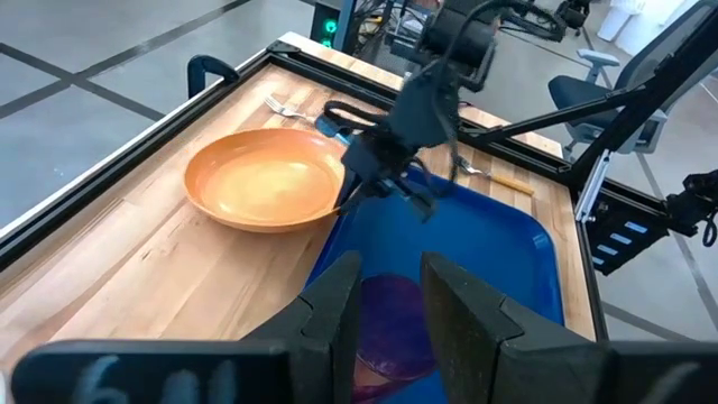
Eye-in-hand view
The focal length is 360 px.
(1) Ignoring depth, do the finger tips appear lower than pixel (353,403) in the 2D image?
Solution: no
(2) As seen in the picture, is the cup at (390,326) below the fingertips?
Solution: yes
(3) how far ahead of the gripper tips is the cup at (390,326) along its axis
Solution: 137 millimeters
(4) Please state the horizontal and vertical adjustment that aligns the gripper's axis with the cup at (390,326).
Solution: 12 millimeters right, then 130 millimeters down
